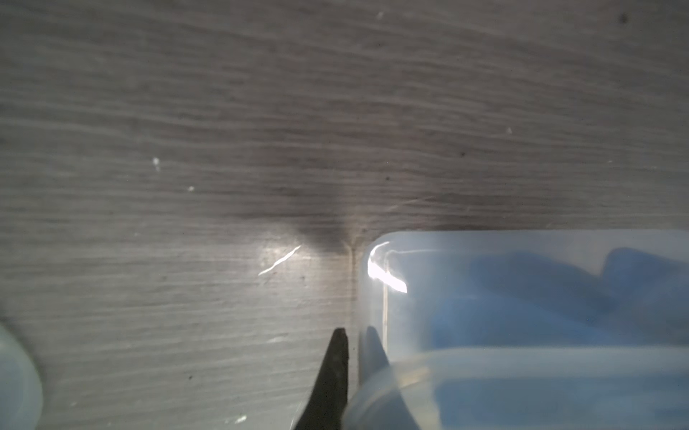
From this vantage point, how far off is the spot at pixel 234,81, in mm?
It's roughly 77mm from the lens.
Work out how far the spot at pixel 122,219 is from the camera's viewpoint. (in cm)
8.7cm or so.
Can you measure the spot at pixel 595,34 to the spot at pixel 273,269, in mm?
roughly 158mm
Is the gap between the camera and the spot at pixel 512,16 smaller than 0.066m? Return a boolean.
False
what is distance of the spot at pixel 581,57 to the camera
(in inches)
Estimated at 3.8in.
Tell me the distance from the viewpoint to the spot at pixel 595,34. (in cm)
The depth is 9.3cm.
